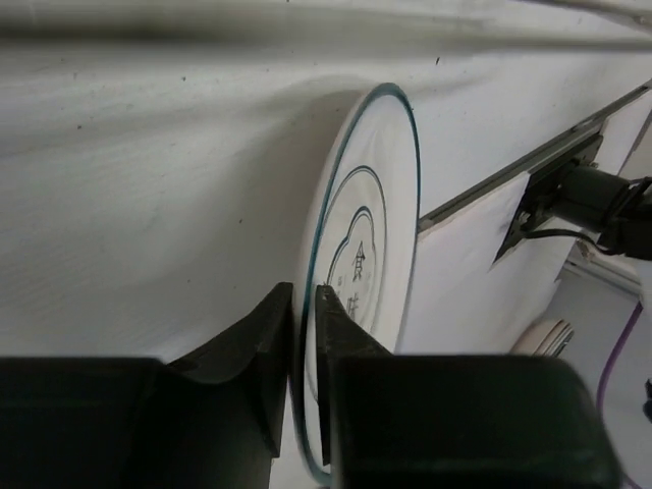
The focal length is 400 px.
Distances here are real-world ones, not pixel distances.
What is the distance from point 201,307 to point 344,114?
0.111 metres

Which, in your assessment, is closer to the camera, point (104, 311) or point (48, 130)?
point (48, 130)

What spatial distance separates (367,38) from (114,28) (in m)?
0.104

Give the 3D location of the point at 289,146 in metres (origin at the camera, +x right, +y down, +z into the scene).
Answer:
(-0.012, -0.044, 0.172)

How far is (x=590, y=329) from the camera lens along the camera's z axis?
2.709 feet

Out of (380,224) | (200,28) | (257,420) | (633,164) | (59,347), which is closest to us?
(257,420)

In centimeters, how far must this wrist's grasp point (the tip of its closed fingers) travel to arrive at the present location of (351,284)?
6.9

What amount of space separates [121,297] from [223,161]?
0.066 m

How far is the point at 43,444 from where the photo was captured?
3.0 centimetres

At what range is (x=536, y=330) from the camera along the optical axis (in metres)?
0.841

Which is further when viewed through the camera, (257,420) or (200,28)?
(200,28)

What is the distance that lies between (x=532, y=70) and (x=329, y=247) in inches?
9.05

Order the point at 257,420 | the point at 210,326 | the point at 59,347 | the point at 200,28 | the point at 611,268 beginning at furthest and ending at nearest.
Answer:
the point at 611,268, the point at 210,326, the point at 59,347, the point at 200,28, the point at 257,420

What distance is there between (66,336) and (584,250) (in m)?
0.836

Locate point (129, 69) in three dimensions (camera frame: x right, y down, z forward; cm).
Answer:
(-5.6, -5.3, 11.8)

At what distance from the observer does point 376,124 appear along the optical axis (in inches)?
7.26

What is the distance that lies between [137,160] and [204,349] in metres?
0.078

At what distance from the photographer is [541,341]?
81.9 cm

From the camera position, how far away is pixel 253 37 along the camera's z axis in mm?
138

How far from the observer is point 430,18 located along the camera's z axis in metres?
0.194

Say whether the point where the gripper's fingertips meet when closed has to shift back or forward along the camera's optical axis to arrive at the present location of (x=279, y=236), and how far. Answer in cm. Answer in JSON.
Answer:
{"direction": "forward", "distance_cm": 4.7}

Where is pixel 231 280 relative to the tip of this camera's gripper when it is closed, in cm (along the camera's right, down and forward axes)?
(-3.5, -0.2, 3.9)

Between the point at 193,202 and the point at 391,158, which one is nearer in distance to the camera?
the point at 193,202

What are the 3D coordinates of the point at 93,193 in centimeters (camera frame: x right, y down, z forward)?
(-7.2, -1.8, 12.8)

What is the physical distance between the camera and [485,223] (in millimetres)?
362

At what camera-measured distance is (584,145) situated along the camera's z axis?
44.8 cm

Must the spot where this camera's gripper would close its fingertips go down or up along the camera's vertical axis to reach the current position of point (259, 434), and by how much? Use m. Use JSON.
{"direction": "down", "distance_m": 0.028}
